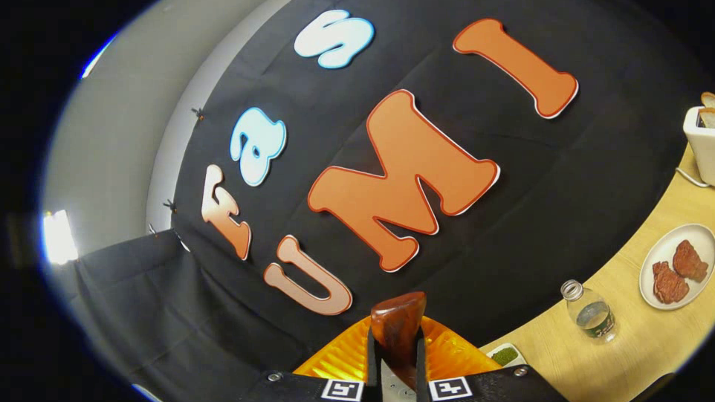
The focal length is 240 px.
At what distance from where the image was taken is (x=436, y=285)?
498 millimetres

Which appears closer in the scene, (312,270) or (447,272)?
(447,272)

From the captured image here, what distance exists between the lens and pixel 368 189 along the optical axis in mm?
499

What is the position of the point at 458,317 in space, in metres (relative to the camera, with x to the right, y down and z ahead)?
(0.242, 0.334, 0.496)

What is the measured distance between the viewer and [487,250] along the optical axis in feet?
1.430

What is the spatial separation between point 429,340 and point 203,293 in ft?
3.331

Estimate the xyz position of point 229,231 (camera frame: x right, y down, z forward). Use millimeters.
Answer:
(-452, 114, 745)

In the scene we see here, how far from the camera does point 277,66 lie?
0.545 metres

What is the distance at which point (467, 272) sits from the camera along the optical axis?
463 mm

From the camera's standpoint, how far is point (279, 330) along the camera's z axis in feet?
2.567

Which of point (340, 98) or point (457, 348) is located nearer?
point (457, 348)

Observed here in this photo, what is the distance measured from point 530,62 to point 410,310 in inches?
21.57

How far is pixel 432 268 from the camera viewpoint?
19.36 inches

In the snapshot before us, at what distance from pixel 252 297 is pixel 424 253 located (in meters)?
0.699

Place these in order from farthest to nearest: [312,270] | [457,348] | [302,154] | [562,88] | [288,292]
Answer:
[288,292] → [312,270] → [302,154] → [562,88] → [457,348]

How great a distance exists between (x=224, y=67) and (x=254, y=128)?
0.381 meters

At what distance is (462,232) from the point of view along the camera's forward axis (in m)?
0.449

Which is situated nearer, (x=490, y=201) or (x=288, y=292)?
(x=490, y=201)

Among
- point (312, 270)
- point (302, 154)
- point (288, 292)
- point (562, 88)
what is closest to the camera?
point (562, 88)

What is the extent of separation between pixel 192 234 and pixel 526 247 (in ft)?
3.906

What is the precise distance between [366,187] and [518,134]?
13.19 inches

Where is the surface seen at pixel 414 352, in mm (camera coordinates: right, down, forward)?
(24, 83, 92)

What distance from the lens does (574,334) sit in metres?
0.249
